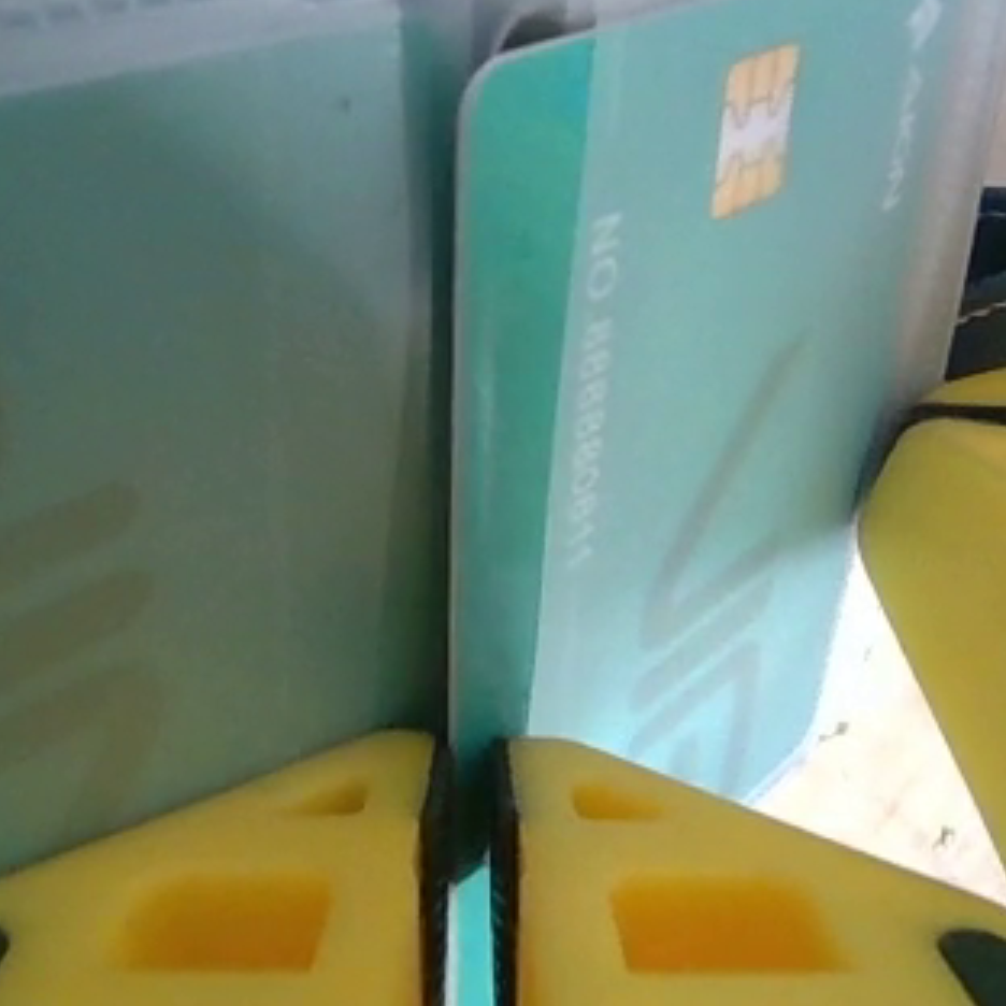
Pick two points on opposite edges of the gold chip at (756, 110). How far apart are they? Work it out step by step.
True size ≈ 1.1 cm
Opposite edges: (746, 208), (763, 54)
Size in pixels = √((763 − 746)² + (208 − 54)²) = 155 px
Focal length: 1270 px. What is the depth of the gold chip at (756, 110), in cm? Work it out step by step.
Depth = focal length × true size ÷ size in pixels = 1270 × 1.1 ÷ 155 = 9.0 cm
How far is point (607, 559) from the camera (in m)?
0.092
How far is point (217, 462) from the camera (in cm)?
6.9
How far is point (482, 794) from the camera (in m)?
0.091
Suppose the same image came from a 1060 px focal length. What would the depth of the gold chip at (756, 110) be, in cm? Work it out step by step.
Depth = focal length × true size ÷ size in pixels = 1060 × 1.1 ÷ 155 = 7.5 cm
